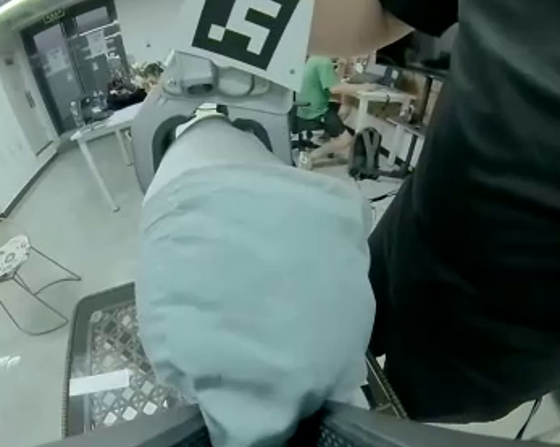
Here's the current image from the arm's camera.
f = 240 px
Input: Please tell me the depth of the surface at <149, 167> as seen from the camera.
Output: about 7.7 inches
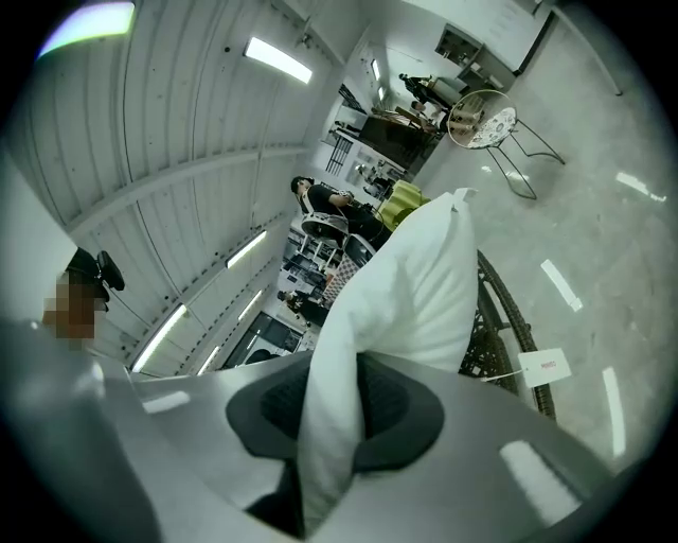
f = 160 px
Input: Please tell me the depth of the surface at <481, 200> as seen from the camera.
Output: about 46.8 inches
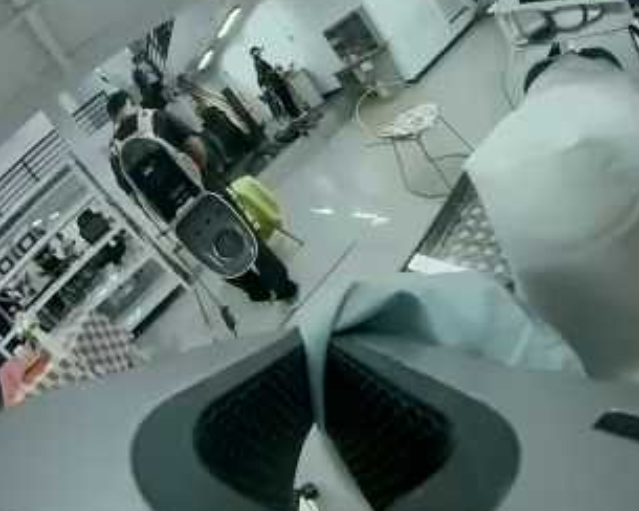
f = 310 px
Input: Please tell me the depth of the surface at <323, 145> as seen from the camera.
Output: about 162.4 inches
